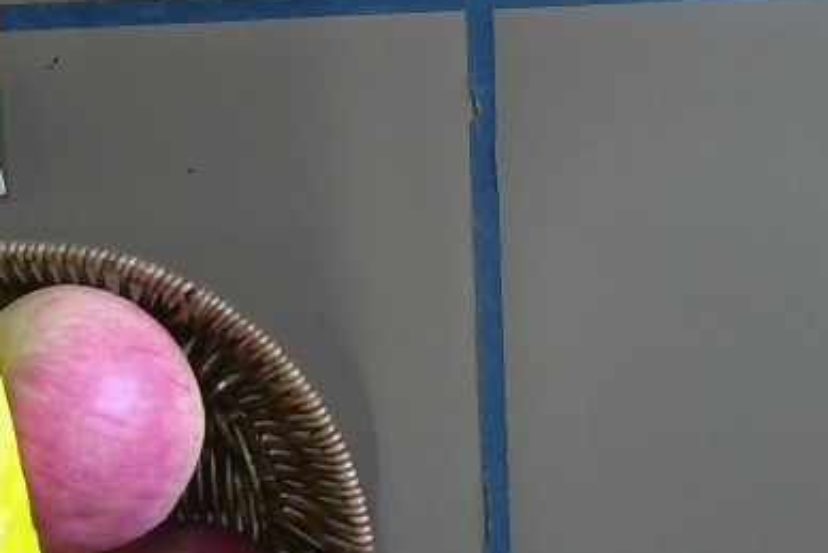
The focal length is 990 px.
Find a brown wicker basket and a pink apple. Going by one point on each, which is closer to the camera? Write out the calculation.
Brown wicker basket: at (276, 481), depth ≈ 35.5 cm
Pink apple: at (105, 406), depth ≈ 28.9 cm
Comparison: 28.9 < 35.5
Answer: pink apple
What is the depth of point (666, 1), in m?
0.355
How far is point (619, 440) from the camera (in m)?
0.365
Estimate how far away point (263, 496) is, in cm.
36.1
